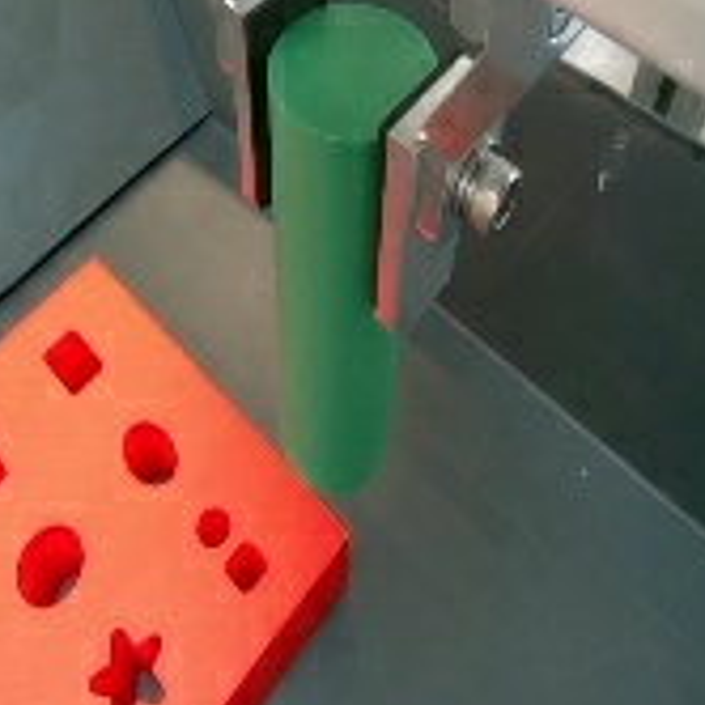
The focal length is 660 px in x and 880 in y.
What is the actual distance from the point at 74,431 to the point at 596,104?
1.046ft

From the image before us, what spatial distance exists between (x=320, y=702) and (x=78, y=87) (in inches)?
15.42

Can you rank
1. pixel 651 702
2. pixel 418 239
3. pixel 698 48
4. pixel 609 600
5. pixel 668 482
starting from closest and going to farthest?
pixel 698 48 → pixel 418 239 → pixel 651 702 → pixel 609 600 → pixel 668 482

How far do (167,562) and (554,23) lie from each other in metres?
0.296

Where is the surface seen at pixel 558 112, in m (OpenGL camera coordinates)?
(0.114, 0.100, -0.376)

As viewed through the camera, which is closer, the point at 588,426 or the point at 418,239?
the point at 418,239

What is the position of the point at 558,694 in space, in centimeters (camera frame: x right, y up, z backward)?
(11.1, -13.8, -36.2)

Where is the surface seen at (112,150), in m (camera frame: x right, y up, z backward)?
(-0.193, 0.122, -0.521)

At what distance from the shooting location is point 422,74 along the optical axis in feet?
0.406

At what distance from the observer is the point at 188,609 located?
326 millimetres

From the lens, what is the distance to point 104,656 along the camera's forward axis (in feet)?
1.033

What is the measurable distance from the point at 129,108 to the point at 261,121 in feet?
1.453

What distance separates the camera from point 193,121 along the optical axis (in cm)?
56.0

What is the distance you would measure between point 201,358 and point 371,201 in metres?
0.348

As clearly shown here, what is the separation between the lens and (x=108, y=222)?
20.09 inches

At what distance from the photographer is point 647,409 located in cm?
40.4

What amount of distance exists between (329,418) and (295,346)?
1.9 centimetres

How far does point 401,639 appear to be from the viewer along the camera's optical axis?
0.373 m

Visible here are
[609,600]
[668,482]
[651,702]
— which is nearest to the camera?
[651,702]

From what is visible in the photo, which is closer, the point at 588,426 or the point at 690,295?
the point at 690,295

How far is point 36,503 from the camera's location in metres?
0.350

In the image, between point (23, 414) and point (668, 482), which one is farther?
point (668, 482)

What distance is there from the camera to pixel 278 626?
0.324m
